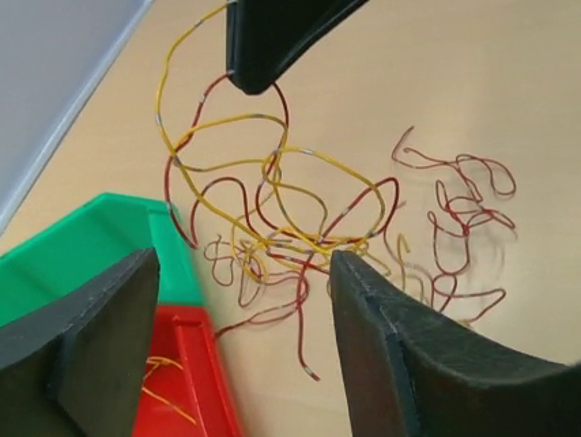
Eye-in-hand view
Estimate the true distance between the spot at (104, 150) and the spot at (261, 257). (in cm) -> Somewhere around 30 centimetres.
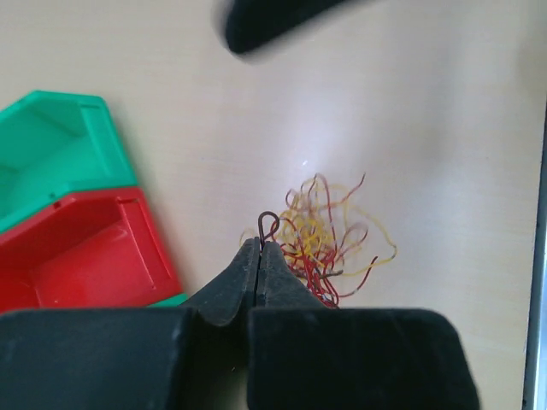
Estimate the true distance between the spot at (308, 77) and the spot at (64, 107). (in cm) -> Somewhere around 26 centimetres.
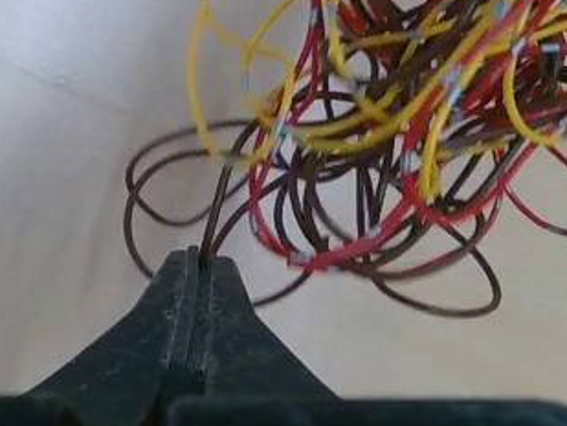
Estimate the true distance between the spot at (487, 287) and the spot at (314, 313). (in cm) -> Somewhere around 7 centimetres.
